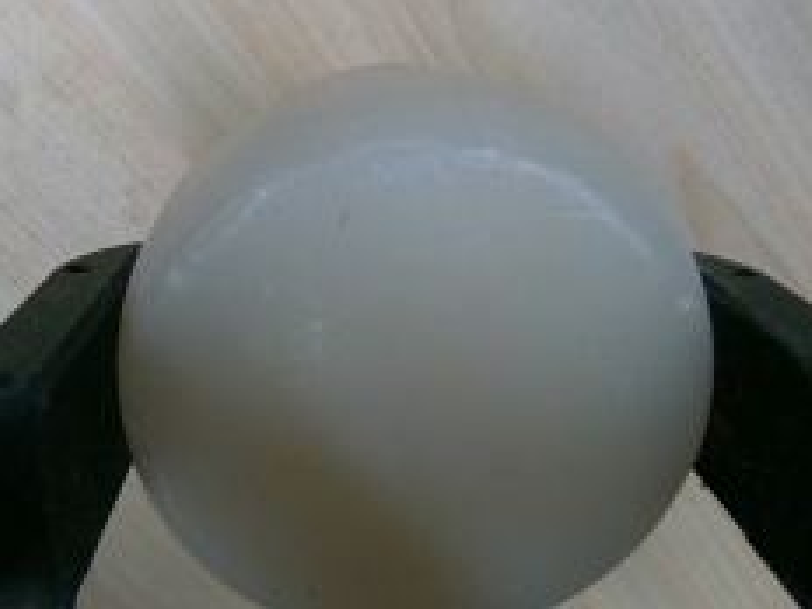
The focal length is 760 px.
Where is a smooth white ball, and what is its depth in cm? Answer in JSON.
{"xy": [414, 337], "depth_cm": 7.5}
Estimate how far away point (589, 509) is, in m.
0.081
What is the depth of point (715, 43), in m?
0.140
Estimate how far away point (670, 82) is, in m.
0.142
